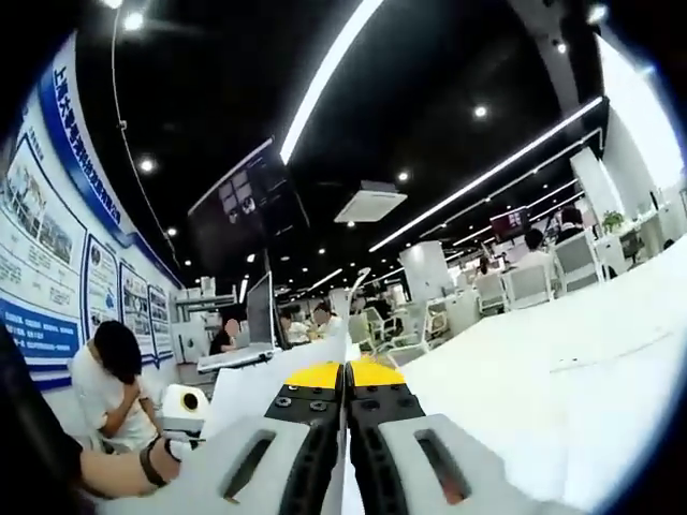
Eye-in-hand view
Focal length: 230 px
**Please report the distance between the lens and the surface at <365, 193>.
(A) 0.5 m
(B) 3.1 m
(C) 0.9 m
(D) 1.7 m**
B

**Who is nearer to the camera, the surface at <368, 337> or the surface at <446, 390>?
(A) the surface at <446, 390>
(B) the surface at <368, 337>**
A

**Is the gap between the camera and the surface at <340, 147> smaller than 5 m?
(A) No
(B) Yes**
B

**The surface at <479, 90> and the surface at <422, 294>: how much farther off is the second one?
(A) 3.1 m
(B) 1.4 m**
A

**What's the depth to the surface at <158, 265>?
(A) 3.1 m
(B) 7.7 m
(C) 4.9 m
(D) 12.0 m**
A

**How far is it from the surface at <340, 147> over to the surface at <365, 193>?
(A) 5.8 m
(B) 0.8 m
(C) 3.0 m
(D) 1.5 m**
B

